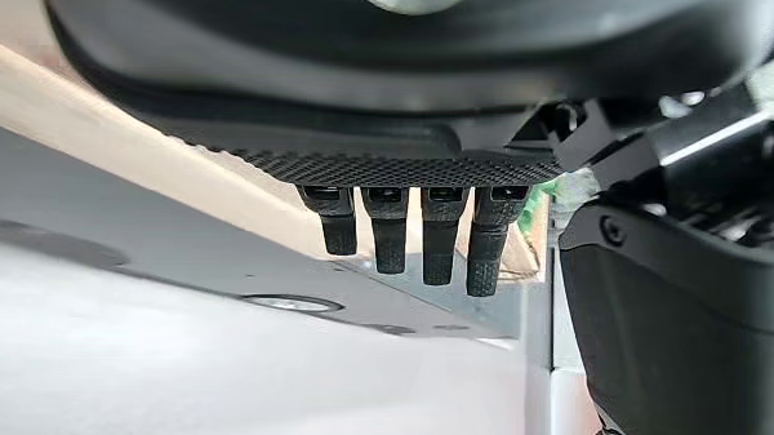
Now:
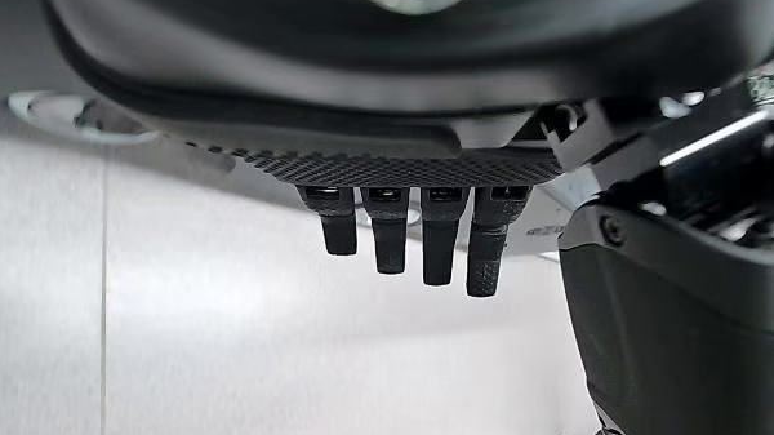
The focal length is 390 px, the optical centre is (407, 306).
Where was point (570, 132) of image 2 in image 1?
on the gripper
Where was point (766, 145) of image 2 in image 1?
on the gripper
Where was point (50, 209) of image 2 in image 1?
out of view
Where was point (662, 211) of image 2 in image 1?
on the gripper
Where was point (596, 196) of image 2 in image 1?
on the gripper
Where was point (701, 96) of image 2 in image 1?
on the gripper
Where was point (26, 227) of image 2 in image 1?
out of view
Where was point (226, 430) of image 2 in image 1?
out of view
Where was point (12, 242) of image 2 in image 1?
out of view
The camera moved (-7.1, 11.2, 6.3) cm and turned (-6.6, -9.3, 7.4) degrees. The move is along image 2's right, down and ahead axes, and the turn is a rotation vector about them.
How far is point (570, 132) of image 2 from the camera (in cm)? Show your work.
In image 1: it moves with the camera, so can't triangulate
Estimated depth ≈ 5.9 cm
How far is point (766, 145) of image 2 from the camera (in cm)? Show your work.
In image 1: it moves with the camera, so can't triangulate
Estimated depth ≈ 4.7 cm
